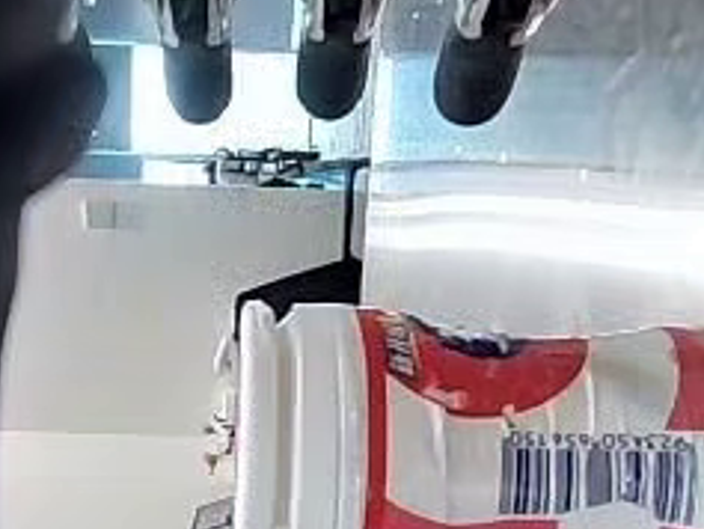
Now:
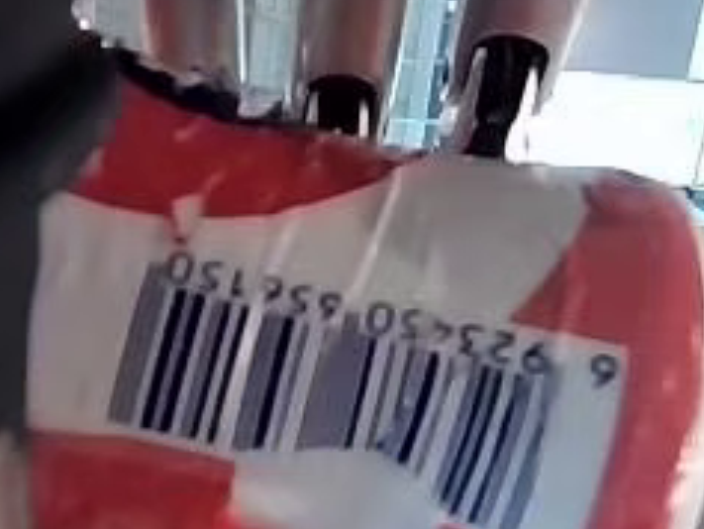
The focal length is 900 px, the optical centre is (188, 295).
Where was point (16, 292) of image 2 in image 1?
on the gripper
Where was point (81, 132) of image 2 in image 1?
on the gripper
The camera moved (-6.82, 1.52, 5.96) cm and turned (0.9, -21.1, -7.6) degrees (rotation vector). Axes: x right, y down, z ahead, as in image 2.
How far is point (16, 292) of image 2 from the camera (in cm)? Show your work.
In image 1: it moves with the camera, so can't triangulate
Depth by eye ≈ 6.5 cm
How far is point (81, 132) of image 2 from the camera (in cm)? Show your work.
In image 1: it moves with the camera, so can't triangulate
Depth by eye ≈ 6.1 cm
